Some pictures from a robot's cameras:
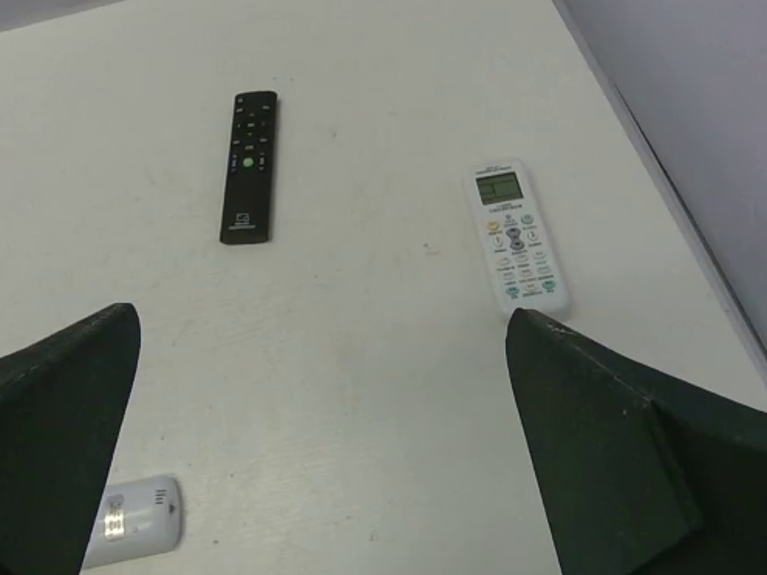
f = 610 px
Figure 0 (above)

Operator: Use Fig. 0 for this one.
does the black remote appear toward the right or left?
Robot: left
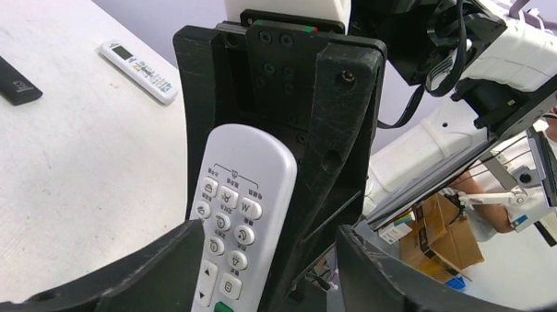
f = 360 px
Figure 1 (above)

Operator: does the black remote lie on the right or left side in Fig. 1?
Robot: left
